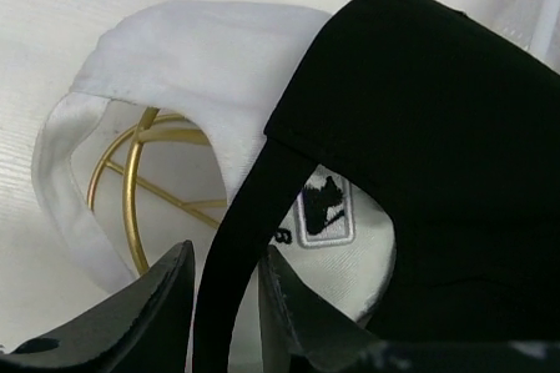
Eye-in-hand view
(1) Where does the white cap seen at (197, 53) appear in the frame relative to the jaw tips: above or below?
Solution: above
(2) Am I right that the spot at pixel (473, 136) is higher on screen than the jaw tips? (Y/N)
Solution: Y
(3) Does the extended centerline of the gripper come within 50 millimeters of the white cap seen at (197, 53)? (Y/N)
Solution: Y
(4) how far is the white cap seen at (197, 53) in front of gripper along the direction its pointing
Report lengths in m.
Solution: 0.063 meters
